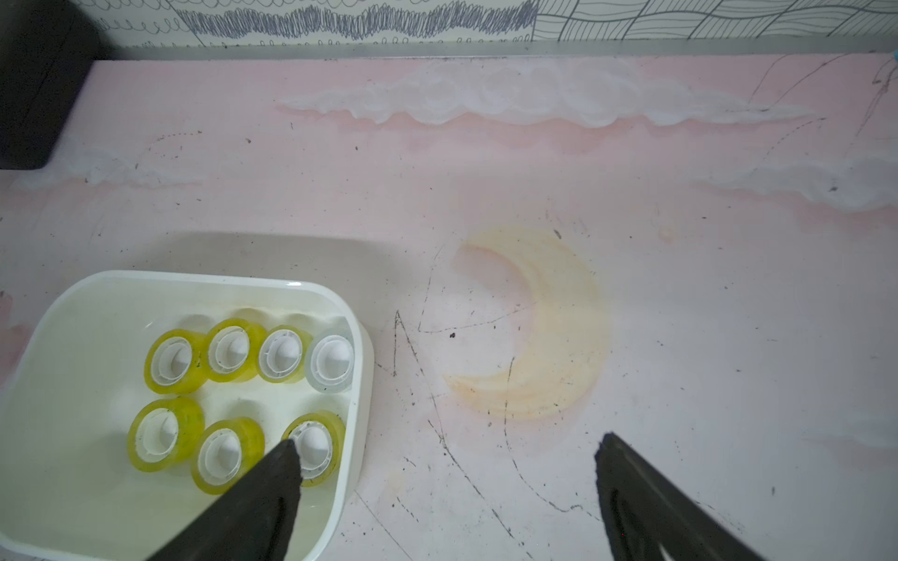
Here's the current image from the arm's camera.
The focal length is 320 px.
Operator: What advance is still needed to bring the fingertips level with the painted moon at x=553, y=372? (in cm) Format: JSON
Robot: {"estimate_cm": 12.8}
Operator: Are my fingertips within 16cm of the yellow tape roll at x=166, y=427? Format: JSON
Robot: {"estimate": false}
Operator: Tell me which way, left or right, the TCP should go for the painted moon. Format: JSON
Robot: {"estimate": "right"}
